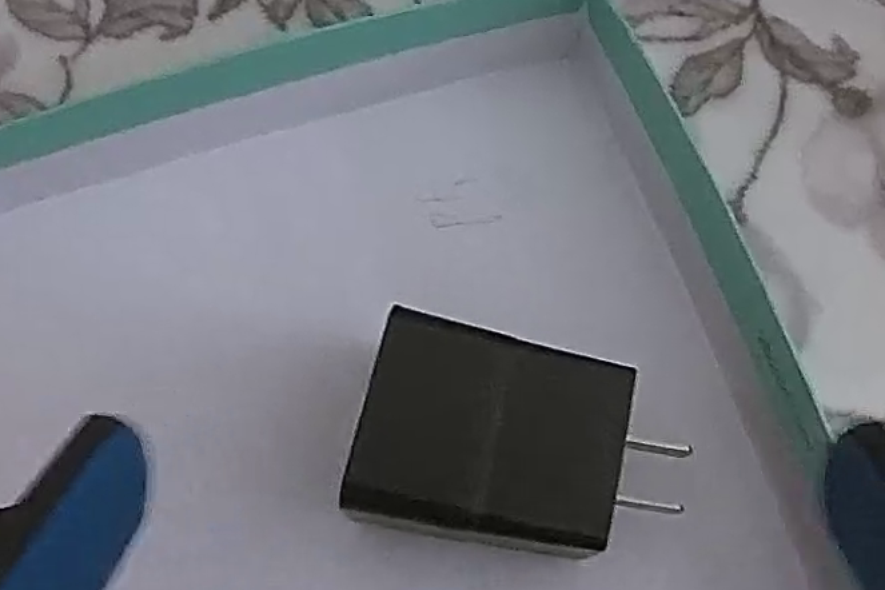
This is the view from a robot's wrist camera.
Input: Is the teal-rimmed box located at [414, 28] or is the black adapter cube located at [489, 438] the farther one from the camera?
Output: The teal-rimmed box.
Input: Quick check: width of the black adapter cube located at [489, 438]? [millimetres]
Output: 50 mm.
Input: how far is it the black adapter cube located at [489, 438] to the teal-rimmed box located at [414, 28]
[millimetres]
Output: 105 mm.
